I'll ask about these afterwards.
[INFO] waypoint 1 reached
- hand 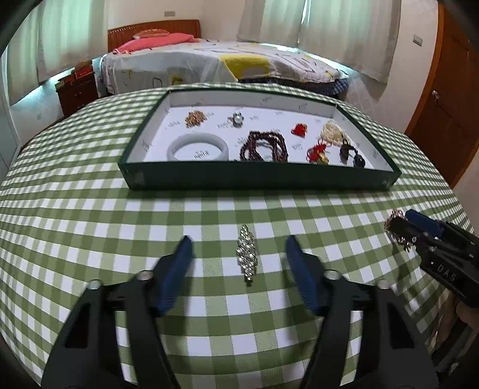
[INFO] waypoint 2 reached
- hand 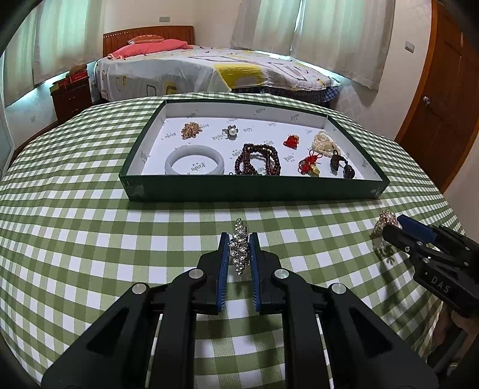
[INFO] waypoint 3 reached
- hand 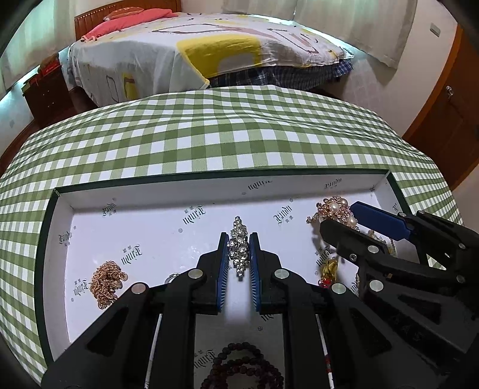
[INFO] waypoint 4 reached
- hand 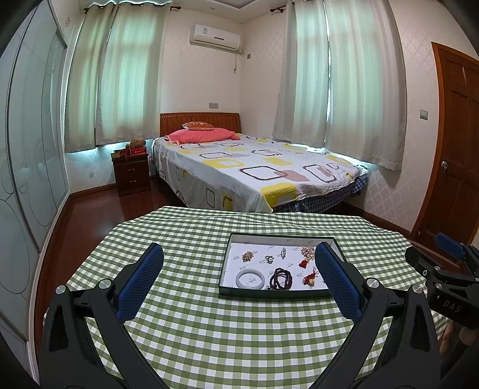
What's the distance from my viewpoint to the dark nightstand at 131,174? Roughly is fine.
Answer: approximately 1933 mm
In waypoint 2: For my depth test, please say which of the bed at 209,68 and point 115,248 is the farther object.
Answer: the bed at 209,68
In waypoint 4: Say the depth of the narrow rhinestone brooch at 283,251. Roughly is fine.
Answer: approximately 509 mm
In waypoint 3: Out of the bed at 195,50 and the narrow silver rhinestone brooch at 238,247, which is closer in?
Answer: the narrow silver rhinestone brooch
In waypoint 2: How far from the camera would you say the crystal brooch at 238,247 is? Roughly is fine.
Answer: approximately 123 mm
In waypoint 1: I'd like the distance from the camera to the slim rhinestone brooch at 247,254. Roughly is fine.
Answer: approximately 126 mm
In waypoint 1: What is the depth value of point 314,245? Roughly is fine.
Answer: approximately 141 mm
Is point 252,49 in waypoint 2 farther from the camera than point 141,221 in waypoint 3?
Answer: yep
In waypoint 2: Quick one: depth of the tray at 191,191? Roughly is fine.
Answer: approximately 164 mm
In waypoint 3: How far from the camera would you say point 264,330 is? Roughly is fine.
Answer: approximately 98 mm
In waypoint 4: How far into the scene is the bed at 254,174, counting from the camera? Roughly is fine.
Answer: approximately 979 mm
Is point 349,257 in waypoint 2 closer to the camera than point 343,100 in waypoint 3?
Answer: yep
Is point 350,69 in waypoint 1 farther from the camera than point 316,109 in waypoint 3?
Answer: yep
